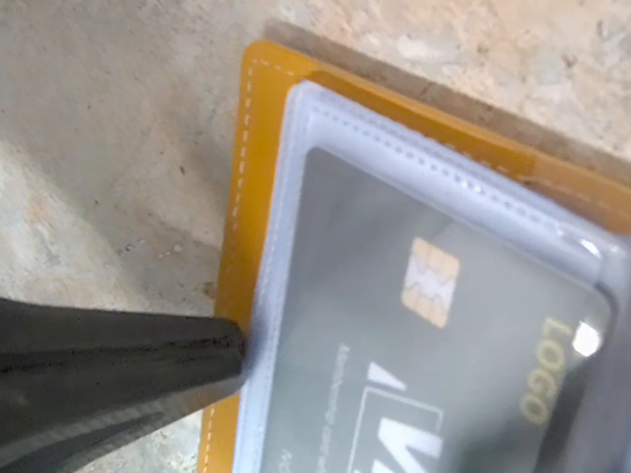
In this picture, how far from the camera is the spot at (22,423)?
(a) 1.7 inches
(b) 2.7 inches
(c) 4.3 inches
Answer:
(c) 4.3 inches
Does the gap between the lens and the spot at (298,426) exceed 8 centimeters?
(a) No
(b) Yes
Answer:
(b) Yes
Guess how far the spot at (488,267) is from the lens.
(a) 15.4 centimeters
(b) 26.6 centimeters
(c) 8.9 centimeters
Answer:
(c) 8.9 centimeters
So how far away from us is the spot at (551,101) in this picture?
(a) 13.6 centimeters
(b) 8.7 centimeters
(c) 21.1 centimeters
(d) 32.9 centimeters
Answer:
(b) 8.7 centimeters
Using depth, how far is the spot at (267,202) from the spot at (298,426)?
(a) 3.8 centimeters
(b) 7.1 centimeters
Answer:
(a) 3.8 centimeters
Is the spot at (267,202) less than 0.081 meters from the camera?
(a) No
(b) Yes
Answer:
(a) No
